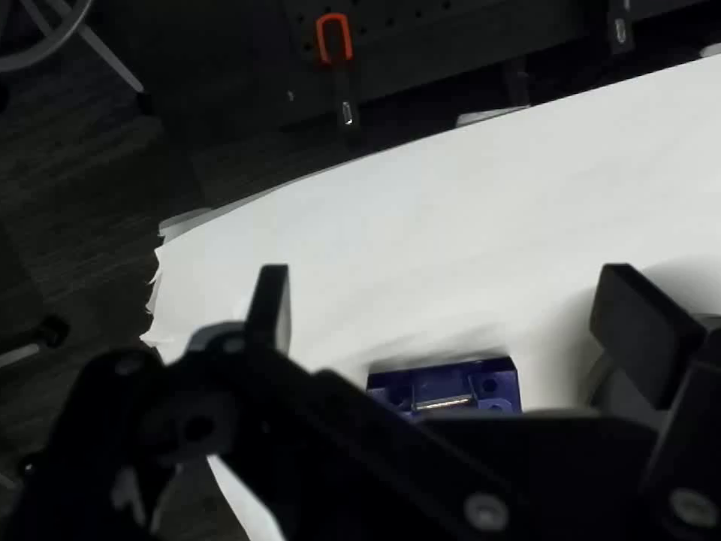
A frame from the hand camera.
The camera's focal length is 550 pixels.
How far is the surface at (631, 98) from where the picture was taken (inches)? ~17.4 in
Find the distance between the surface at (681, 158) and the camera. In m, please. ~0.457 m
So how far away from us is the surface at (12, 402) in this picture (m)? ~1.500 m
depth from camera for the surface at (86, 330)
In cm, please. ~143.3 cm
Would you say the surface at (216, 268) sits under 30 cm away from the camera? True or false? False
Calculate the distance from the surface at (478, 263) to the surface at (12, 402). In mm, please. ~1516 mm
